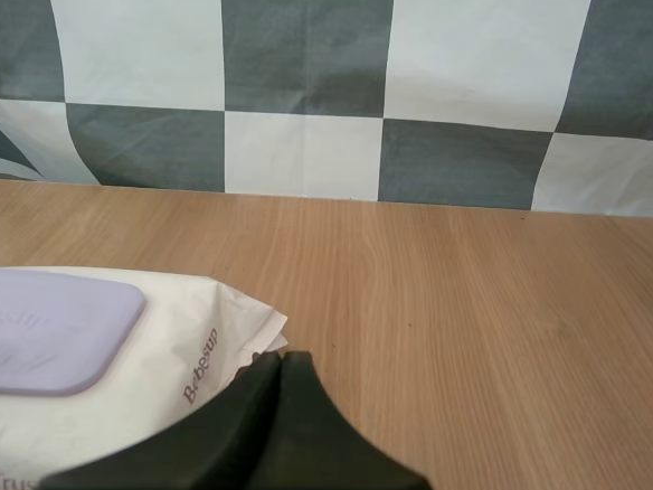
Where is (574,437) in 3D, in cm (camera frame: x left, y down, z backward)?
(-13.2, 10.3, -22.5)

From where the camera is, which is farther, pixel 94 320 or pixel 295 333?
pixel 295 333

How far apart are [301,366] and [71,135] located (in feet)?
1.443

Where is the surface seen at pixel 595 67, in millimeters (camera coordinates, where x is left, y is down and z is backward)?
(-227, -150, -360)

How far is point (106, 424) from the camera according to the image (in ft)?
0.530

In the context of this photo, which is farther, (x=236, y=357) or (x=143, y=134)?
(x=143, y=134)

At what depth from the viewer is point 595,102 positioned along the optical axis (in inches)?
14.65

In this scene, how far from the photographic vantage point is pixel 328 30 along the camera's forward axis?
39.0 cm

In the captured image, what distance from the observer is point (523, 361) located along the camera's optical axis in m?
0.269

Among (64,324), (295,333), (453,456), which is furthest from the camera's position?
(295,333)

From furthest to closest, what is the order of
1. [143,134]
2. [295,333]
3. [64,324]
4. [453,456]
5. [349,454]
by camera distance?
[143,134], [295,333], [453,456], [64,324], [349,454]

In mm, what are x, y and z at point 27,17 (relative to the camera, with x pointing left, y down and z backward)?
(273, -208, -401)

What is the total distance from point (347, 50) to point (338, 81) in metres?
0.027

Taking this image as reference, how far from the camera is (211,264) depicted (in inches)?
13.66

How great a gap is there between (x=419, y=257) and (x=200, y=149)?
242 millimetres

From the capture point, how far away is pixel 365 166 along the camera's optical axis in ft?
1.418

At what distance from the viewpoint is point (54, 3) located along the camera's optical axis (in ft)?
1.303

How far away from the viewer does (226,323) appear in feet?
0.743

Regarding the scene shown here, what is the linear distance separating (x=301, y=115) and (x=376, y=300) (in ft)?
0.677

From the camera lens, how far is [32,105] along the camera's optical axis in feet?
1.413

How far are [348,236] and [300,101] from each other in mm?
142

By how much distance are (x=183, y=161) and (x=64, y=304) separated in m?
0.267

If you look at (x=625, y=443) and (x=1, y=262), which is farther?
(x=1, y=262)
